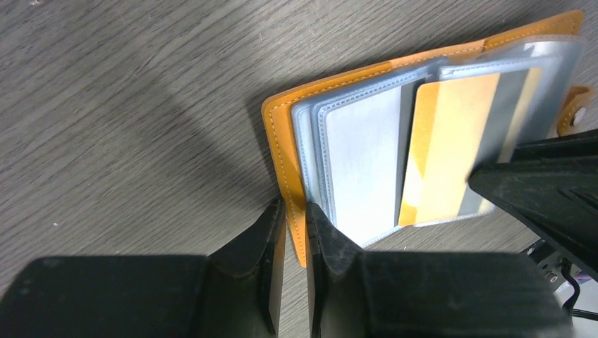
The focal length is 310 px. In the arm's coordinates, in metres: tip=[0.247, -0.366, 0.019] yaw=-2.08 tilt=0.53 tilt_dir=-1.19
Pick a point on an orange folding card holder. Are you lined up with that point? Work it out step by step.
Orange folding card holder: at (563, 24)
Spot straight below the gripper: (292, 207)
Gap right in the image ≈ 0.128 m
Gap up in the image ≈ 0.082 m
Image right, in the arm's axes = (cos(yaw), sin(yaw)) = (cos(-2.08), sin(-2.08)) = (-0.487, -0.873)
Image up, in the arm's axes = (-sin(yaw), cos(yaw)) = (0.873, -0.487)
Move = gap right × image right + gap up × image up = 0.128 × (-0.487, -0.873) + 0.082 × (0.873, -0.487) = (0.009, -0.152) m
Target = tip + move = (0.247, -0.366) + (0.009, -0.152) = (0.256, -0.518) m
Length of the move = √(0.009² + (-0.152)²) = 0.152 m
Lined up (within 0.02 m)? 0.152 ≥ 0.02, so no
